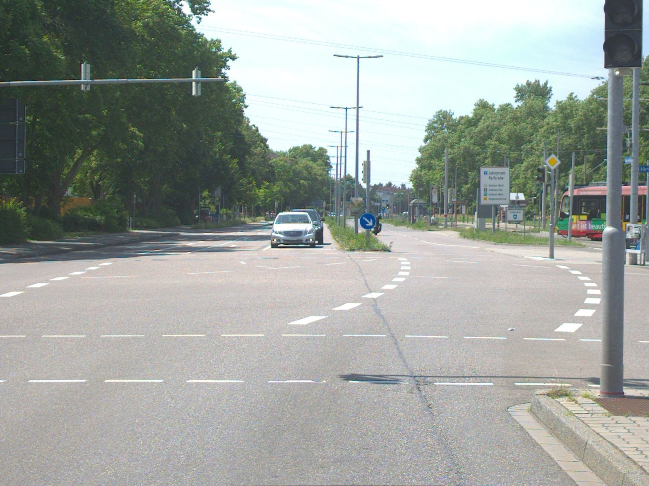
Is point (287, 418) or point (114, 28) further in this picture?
point (114, 28)

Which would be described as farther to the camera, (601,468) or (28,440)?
(28,440)

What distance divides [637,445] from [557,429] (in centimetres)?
132

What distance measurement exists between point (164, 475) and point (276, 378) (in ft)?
14.7

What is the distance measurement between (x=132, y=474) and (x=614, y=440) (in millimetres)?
2904

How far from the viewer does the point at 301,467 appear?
8.17 metres

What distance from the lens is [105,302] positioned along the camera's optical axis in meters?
22.2

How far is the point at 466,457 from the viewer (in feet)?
28.1

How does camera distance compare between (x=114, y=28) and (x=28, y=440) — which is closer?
(x=28, y=440)

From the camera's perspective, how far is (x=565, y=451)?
342 inches

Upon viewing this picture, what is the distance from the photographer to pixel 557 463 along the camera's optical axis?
27.1 feet

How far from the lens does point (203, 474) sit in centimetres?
799

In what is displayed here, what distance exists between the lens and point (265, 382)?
12.1m

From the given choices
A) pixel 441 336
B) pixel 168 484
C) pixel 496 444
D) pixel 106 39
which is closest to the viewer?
pixel 168 484

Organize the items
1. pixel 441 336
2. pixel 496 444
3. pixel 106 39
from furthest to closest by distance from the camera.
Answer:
pixel 106 39 → pixel 441 336 → pixel 496 444

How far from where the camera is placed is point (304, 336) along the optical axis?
16293mm

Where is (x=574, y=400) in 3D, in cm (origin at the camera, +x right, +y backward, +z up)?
(183, -1013, -114)

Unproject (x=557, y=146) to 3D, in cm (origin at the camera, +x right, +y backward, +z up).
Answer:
(782, -4652, 324)

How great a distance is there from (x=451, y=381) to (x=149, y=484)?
5.15 metres

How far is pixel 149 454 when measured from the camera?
858 cm

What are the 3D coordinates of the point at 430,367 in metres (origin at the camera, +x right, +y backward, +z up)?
(1.02, -13.31, -1.19)

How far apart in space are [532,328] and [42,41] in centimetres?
3144

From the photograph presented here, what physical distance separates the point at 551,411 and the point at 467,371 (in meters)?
3.16
